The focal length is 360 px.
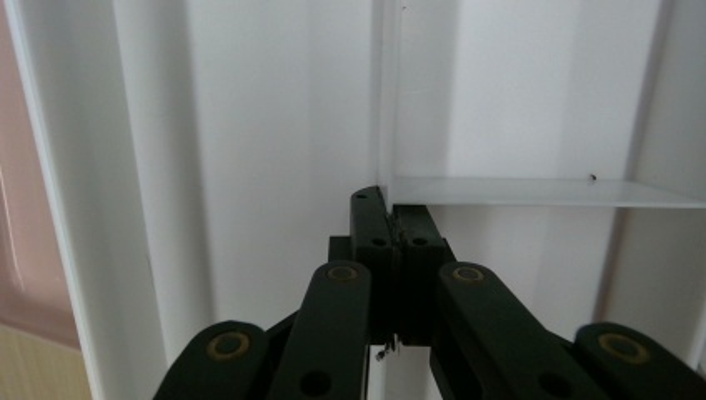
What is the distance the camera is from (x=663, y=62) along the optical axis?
13.8cm

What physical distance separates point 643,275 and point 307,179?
15.8cm

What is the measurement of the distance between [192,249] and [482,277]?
154mm

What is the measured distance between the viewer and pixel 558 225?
6.41 inches

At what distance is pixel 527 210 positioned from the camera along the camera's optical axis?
0.161 m

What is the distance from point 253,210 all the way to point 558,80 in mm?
145

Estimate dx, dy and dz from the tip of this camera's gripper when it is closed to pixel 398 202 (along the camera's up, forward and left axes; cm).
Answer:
(0.7, 0.4, -0.5)

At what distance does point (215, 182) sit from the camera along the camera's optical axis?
17.5 cm

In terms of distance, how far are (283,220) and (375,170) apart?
0.051 m

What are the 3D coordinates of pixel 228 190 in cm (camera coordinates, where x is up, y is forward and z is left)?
(0.5, 17.6, 6.0)

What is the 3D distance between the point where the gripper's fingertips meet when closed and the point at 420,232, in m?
0.027

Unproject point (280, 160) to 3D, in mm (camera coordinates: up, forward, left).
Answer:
(19, 171, 34)

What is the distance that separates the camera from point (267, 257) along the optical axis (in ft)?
0.595

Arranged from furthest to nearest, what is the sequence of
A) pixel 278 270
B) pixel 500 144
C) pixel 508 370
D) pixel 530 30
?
1. pixel 278 270
2. pixel 500 144
3. pixel 530 30
4. pixel 508 370

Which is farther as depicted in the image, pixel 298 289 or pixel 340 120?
pixel 298 289

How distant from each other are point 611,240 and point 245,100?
0.180m

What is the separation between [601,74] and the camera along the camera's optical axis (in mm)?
142

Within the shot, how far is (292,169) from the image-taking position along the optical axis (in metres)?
0.171

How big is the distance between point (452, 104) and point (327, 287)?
0.111m

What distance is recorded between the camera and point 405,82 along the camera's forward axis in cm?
14.9

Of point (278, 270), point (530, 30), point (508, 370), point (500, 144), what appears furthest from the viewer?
point (278, 270)

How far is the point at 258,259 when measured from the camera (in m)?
0.182

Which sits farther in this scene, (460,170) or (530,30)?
(460,170)

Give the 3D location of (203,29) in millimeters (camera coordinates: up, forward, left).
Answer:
(76, 159, 66)

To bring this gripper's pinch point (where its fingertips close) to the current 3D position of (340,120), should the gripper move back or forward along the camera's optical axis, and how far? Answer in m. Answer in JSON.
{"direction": "forward", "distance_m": 0.049}

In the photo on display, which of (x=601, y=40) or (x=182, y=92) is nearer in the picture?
(x=601, y=40)

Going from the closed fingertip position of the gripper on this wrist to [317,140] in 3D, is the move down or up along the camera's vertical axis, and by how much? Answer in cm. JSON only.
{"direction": "up", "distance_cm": 3.5}
